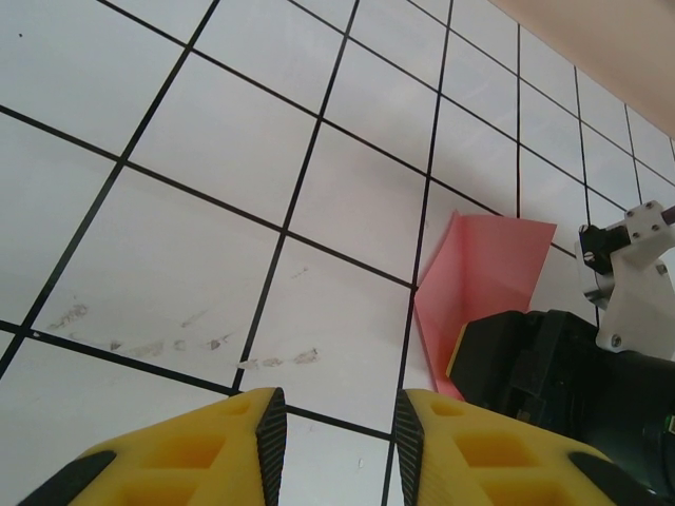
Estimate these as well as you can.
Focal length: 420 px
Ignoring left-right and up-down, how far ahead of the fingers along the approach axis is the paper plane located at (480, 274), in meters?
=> 0.212
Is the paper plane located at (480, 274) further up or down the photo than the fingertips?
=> up
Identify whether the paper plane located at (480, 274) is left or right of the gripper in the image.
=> right
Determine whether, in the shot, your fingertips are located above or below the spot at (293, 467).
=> above
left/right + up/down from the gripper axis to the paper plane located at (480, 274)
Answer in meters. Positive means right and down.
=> [0.109, 0.083]
